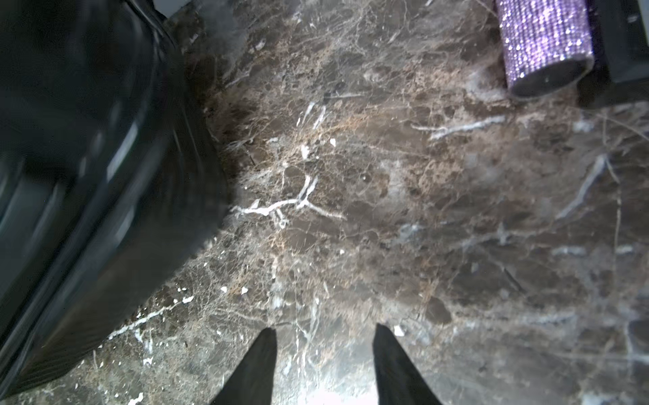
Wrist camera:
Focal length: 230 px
Measured from the camera, point (366, 386) is 166 millimetres away.
Comparing how far point (393, 228) and point (249, 95) are from the camera, the nearer is point (393, 228).
The vector from point (429, 283) to point (393, 228) has a length of 44 millimetres.
Out of point (429, 283) and point (254, 280), closest to the camera is point (429, 283).
The distance of point (254, 280) from point (402, 329) is about 140 millimetres.
Relative to the camera, point (402, 329) sits at a depth of 163 millimetres.
The camera's distance to point (489, 174) comes out to 158 millimetres.
